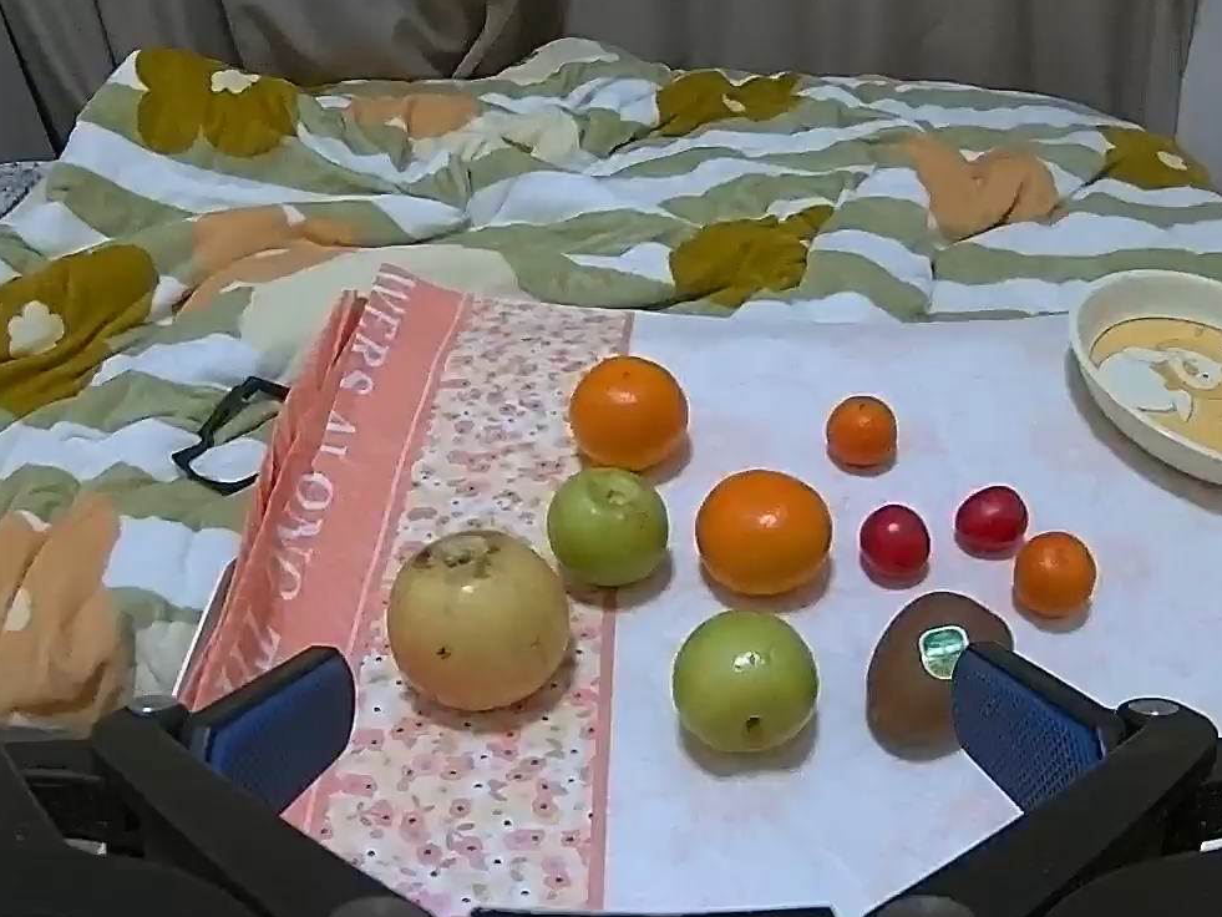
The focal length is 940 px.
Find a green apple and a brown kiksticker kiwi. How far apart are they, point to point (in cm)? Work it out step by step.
Green apple: pixel (744, 673), depth ≈ 32.5 cm
Brown kiksticker kiwi: pixel (909, 695), depth ≈ 33.0 cm
Offset across the image ≈ 6.4 cm
Depth offset = 33.0 - 32.5 = 0.5 cm
Total distance = √(offset across the image² + depth offset²) = √(6.4² + 0.5²) = 6.4 cm
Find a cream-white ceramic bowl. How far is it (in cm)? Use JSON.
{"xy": [1124, 297], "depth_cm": 54.6}
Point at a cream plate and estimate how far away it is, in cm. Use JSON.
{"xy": [1213, 380], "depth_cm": 50.7}
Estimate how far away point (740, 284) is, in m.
0.93
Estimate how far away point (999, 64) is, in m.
1.53
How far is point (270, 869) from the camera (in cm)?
6.6
